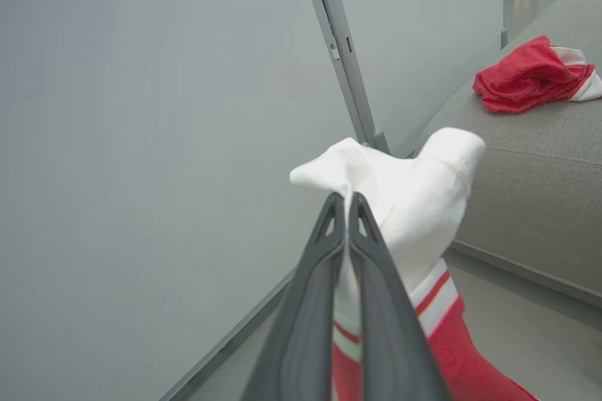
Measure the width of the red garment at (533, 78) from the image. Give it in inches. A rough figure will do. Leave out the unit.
4
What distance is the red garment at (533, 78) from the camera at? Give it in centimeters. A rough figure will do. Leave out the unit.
42
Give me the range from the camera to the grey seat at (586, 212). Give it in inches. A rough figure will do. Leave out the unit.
15
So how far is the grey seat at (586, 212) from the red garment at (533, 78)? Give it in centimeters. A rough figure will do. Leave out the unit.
21
